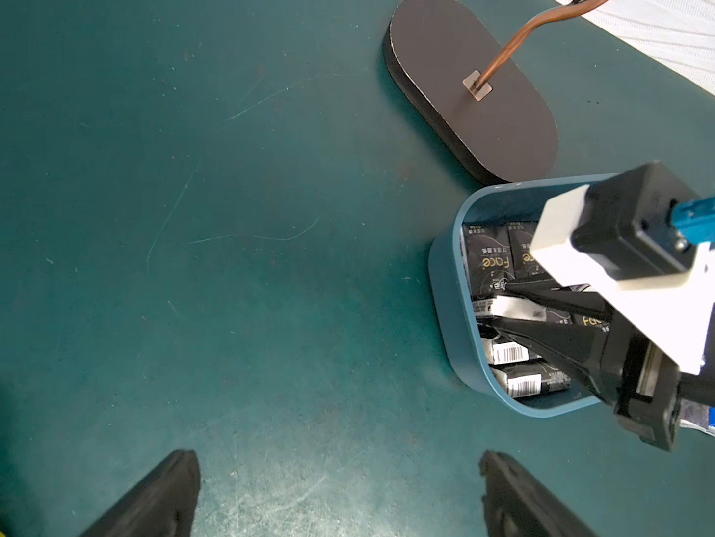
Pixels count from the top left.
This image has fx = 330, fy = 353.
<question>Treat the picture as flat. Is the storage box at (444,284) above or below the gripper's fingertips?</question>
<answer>above</answer>
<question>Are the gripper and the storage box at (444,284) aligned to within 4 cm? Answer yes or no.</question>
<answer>no</answer>
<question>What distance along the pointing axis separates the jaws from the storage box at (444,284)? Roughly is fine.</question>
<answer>7 in</answer>
